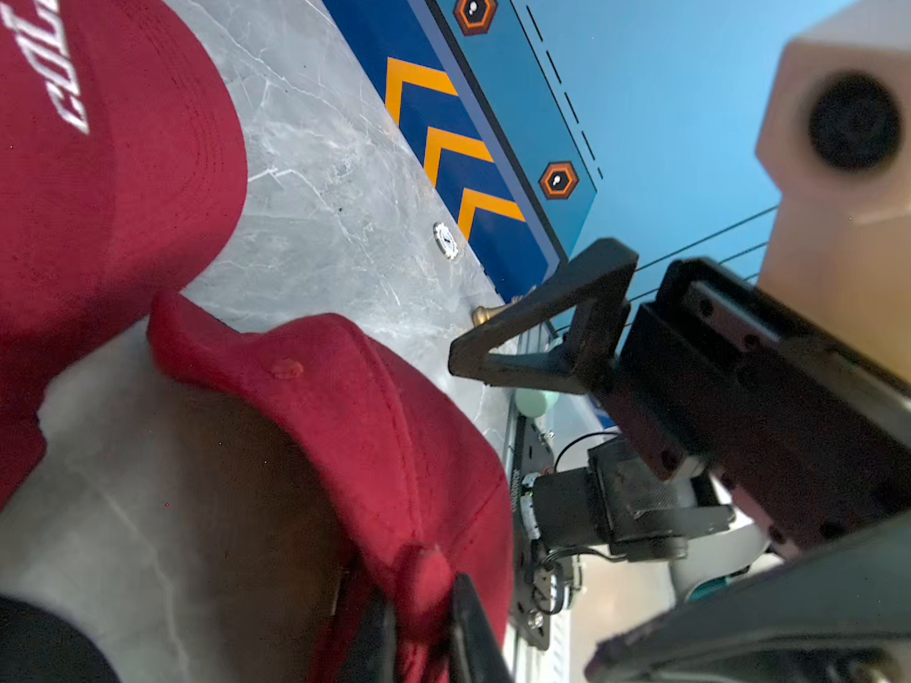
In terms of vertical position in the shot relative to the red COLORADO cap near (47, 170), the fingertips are further down.
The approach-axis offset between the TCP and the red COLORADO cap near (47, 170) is 6.2 centimetres.
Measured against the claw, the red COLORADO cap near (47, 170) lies left.
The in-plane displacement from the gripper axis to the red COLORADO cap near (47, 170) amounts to 10.4 centimetres to the left and 8.0 centimetres up.
